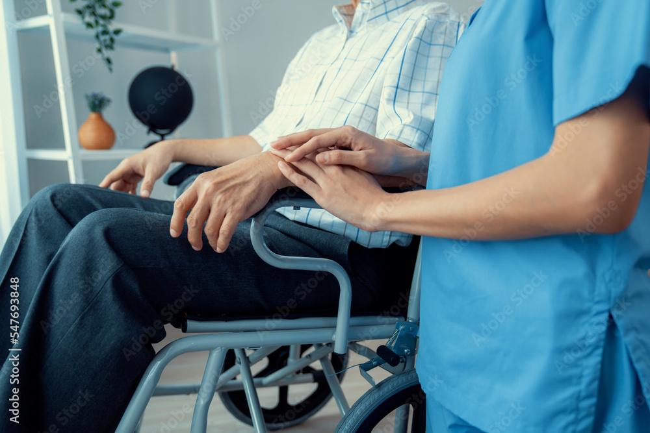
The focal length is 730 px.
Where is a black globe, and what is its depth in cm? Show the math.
Location: (160, 98)
Endpoints: (145, 69), (175, 128)
Apparent size = sqrt((175 - 145)^2 + (128 - 69)^2) = 66 px
Real size: about 23.1 cm
Distance from the camera = focal length * real size / apparent size = 730 * 23.1 / 66 = 255.5 cm
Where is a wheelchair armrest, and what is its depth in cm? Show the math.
Location: (305, 262)
Endpoints: (268, 201), (346, 349)
Apparent size = sqrt((346 - 268)^2 + (349 - 201)^2) = 167 px
Real size: about 30.3 cm
Distance from the camera = focal length * real size / apparent size = 730 * 30.3 / 167 = 132.4 cm
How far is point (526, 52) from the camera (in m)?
1.126
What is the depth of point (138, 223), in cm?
130.7
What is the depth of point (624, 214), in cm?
106.1
